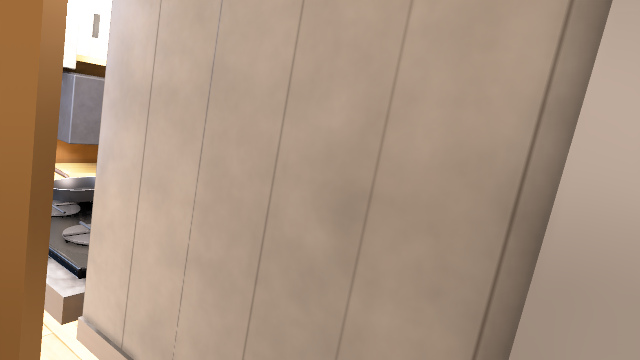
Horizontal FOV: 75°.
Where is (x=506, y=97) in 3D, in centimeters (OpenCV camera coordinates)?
(21.4, -9.5, 47.8)

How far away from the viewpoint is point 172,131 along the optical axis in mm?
823

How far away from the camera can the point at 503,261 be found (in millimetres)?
487

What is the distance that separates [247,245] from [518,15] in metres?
0.523

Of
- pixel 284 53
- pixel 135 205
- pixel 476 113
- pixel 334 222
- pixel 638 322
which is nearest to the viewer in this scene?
pixel 638 322

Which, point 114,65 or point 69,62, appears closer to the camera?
point 114,65

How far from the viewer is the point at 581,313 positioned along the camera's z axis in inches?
15.49

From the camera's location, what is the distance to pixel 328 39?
61.1 cm

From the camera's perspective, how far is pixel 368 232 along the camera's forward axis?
586 millimetres

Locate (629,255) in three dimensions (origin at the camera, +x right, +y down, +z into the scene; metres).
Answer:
(0.276, 0.067, 0.371)

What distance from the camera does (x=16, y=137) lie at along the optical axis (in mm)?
221

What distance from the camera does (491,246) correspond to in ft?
1.620

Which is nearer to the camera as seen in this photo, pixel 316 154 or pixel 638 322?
pixel 638 322

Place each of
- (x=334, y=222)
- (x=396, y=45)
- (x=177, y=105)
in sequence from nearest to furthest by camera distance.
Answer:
(x=396, y=45) < (x=334, y=222) < (x=177, y=105)

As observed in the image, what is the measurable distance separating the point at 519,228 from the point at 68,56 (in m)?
2.962

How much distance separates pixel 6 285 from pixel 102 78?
3119mm

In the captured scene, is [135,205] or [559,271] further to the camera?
[135,205]

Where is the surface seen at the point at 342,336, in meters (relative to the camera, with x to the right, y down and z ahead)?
(0.033, 0.232, 0.617)

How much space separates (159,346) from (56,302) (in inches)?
17.17

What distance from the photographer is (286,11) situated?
652 millimetres

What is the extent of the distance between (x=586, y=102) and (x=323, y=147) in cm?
34.0

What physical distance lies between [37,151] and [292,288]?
19.29 inches

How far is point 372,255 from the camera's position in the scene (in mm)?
583
